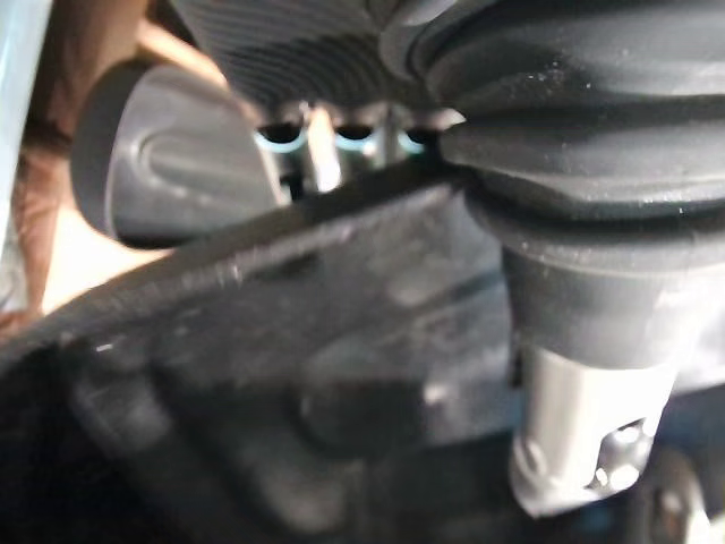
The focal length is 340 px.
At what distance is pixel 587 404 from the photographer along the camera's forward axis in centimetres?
7.5

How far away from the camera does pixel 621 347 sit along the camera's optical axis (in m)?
0.06

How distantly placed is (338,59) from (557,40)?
0.05m

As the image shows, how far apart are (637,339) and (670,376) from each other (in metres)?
0.02

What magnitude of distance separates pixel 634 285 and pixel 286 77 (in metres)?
0.09

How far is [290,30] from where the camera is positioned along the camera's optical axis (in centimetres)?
8.0

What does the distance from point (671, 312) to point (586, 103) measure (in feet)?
0.12

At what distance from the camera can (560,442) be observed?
0.302 ft

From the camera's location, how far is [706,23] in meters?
0.04

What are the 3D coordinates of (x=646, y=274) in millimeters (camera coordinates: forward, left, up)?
(55, -43, 1)

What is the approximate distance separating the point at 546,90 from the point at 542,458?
0.10 metres

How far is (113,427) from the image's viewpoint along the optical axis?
0.12 metres

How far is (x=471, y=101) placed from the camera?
6.6 cm

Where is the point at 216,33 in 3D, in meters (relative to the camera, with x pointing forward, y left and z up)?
(0.082, 0.038, 0.059)

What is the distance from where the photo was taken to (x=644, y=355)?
2.45 inches

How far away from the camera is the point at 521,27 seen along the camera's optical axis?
5.2cm

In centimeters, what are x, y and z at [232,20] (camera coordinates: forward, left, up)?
(8.1, 3.3, 6.1)
